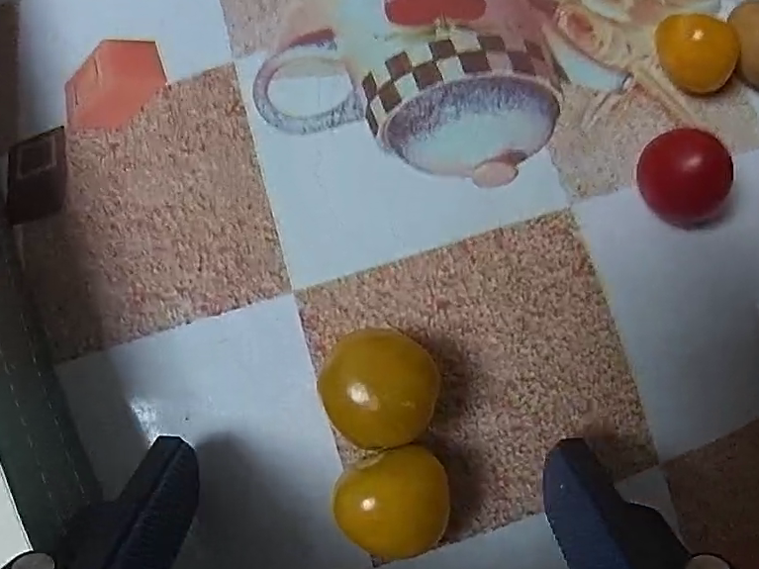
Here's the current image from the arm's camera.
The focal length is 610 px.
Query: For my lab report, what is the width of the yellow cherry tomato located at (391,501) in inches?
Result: ~0.8 in
